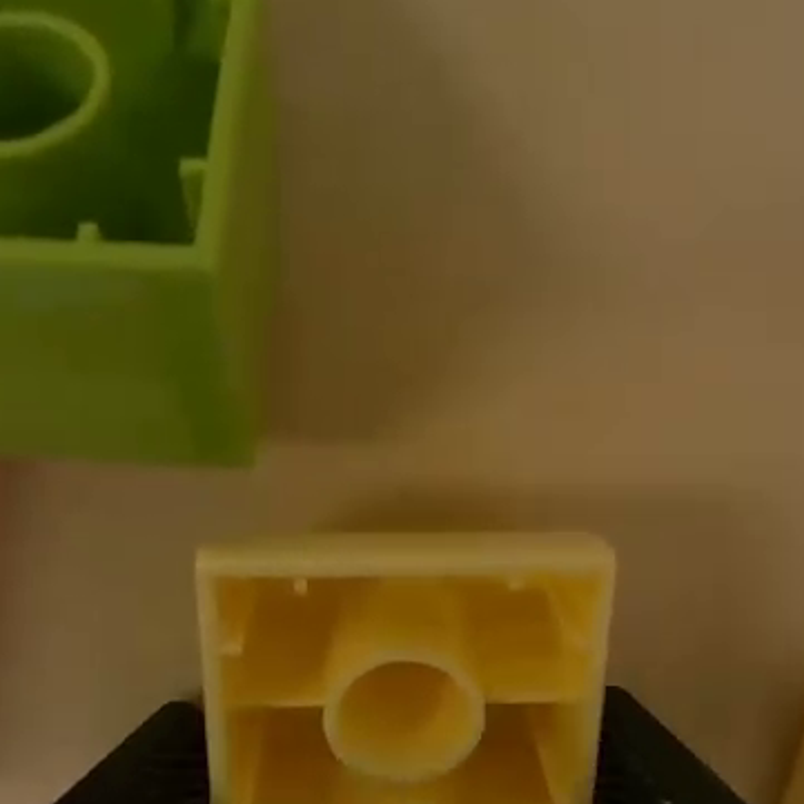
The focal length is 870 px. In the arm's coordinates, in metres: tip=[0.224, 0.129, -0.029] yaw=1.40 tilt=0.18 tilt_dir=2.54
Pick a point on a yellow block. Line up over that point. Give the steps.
Yellow block: at (402, 713)
Going straight down, the gripper lands at: (397, 742)
Error right in the picture ≈ 0.000 m
Error up in the picture ≈ 0.012 m
Picture right, in the arm's axes = (cos(yaw), sin(yaw)) = (cos(1.40), sin(1.40)) = (0.170, 0.985)
Picture up, in the arm's axes = (-sin(yaw), cos(yaw)) = (-0.985, 0.170)
Move = error right × picture right + error up × picture up = 0.000 × (0.170, 0.985) + 0.012 × (-0.985, 0.170) = (-0.012, 0.002) m
Target = tip + move = (0.224, 0.129) + (-0.012, 0.002) = (0.212, 0.131) m
Distance to move = √((-0.012)² + 0.002²) = 0.012 m
Lined up before the move (within 0.02 m)? 0.012 < 0.02, so yes
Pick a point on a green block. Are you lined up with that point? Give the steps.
Green block: at (65, 330)
Going straight down, the gripper lands at: (397, 742)
Error right in the picture ≈ -0.023 m
Error up in the picture ≈ 0.051 m
Picture right, in the arm's axes = (cos(yaw), sin(yaw)) = (cos(1.40), sin(1.40)) = (0.170, 0.985)
Picture up, in the arm's axes = (-sin(yaw), cos(yaw)) = (-0.985, 0.170)
Move = error right × picture right + error up × picture up = -0.023 × (0.170, 0.985) + 0.051 × (-0.985, 0.170) = (-0.054, -0.014) m
Target = tip + move = (0.224, 0.129) + (-0.054, -0.014) = (0.170, 0.115) m
Distance to move = √((-0.054)² + (-0.014)²) = 0.056 m
Lined up (within 0.02 m)? 0.056 ≥ 0.02, so no
